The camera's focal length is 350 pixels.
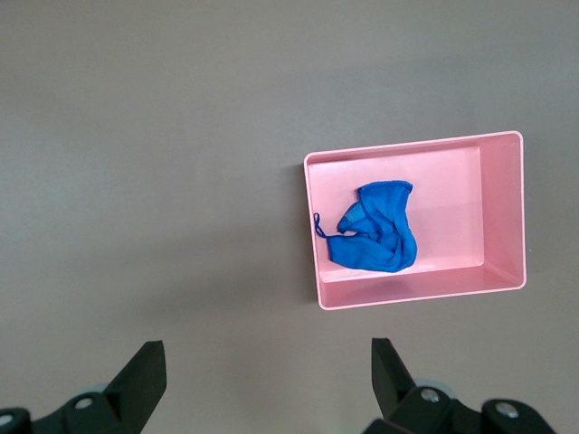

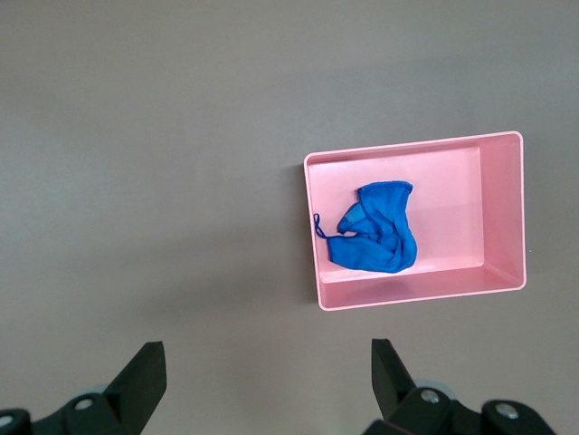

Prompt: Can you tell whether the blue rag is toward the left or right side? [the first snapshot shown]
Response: right

